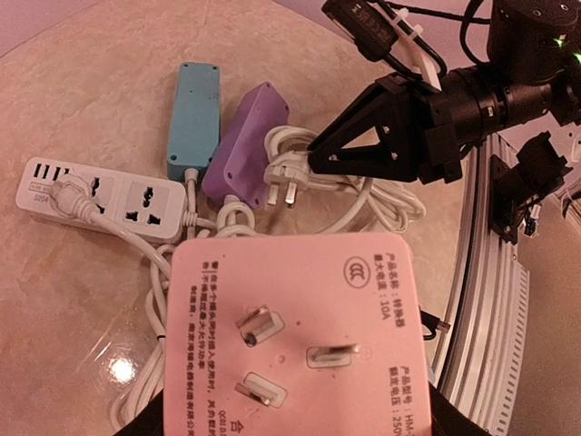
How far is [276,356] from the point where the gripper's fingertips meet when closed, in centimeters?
3.9

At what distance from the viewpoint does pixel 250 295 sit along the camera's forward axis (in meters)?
0.07

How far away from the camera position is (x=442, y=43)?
0.52 m

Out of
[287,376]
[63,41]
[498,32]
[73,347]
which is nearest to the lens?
[287,376]

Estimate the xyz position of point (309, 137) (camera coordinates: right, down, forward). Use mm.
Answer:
(15, -68, 263)

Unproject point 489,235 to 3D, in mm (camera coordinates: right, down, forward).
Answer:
(312, 27, 439)

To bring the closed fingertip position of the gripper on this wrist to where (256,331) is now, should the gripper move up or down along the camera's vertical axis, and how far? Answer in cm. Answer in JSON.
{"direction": "up", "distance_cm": 2.7}

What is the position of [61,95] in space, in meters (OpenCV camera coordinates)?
(-0.281, -0.150, 0.301)

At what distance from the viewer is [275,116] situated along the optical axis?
1.094 feet

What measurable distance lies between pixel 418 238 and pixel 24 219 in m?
0.44

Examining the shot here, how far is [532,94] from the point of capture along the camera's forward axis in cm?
18.8

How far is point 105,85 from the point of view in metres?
0.33

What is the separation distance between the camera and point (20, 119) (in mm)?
268

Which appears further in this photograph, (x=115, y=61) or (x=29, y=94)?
(x=115, y=61)

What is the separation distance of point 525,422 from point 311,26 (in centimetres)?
75.9

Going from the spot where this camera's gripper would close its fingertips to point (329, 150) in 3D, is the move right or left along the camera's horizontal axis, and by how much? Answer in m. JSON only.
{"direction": "right", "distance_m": 0.026}

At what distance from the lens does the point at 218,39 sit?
437 mm

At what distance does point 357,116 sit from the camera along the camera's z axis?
21.0 cm

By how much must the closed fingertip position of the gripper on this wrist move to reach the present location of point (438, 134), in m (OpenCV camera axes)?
(0.092, -0.104, 0.091)

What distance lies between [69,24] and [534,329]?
0.88m

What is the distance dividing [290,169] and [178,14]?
1.357 feet

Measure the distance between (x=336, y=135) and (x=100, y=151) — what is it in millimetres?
242

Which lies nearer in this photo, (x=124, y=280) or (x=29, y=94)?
(x=124, y=280)

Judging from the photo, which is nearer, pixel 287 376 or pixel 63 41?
pixel 287 376

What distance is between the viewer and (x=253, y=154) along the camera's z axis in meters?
0.29

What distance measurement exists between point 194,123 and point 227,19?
0.982 feet

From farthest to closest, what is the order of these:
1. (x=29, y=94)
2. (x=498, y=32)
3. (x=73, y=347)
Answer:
(x=29, y=94), (x=73, y=347), (x=498, y=32)
